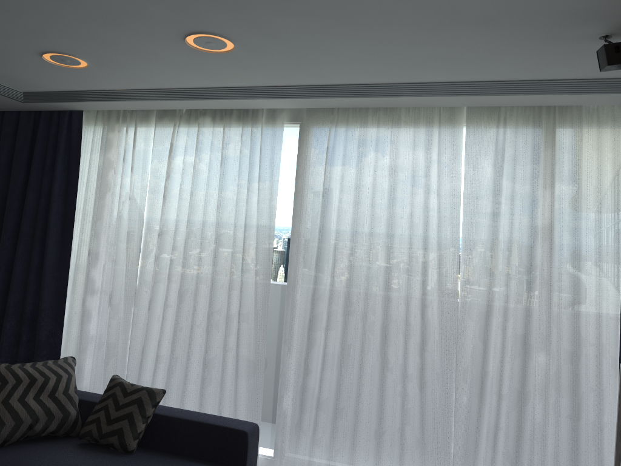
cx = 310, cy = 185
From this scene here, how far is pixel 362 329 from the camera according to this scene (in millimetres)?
3535

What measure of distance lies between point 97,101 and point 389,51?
2.43m

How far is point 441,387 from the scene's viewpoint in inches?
132

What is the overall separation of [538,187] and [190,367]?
271 cm

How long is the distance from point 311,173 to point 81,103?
6.29 feet

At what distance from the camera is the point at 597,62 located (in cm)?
260

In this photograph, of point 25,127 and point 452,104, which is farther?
point 25,127

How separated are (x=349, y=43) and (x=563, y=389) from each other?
2369 mm

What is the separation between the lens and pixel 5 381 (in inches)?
123

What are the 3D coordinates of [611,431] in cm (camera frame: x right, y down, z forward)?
(173, 142, 308)

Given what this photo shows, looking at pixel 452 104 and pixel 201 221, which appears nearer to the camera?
pixel 452 104

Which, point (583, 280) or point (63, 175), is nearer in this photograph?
point (583, 280)

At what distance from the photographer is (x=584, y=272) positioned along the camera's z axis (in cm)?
323

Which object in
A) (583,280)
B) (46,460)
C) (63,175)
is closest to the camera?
(46,460)

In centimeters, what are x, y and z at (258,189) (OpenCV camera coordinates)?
(-39, 3, 393)

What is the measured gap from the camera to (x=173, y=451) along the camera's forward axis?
3.17 meters

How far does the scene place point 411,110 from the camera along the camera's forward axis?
3676 mm

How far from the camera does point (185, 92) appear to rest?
12.0 feet

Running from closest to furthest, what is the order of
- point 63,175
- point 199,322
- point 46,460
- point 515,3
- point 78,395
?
point 515,3 → point 46,460 → point 78,395 → point 199,322 → point 63,175

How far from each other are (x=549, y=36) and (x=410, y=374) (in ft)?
7.17

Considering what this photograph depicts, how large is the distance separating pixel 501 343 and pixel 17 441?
9.64 ft

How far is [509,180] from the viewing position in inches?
135

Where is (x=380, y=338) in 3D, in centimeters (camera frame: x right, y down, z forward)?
(46, 100, 349)
